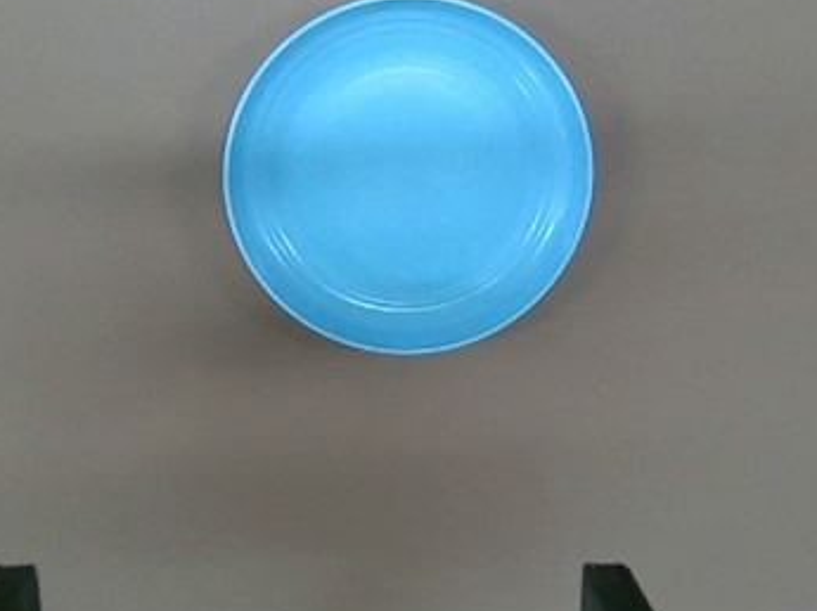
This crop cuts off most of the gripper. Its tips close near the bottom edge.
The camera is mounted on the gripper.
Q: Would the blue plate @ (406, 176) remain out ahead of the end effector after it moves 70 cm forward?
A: No
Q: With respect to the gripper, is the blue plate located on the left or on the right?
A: Right
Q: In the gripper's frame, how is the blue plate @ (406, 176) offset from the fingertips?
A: 2.9 cm to the right, 6.6 cm up, 35.5 cm forward
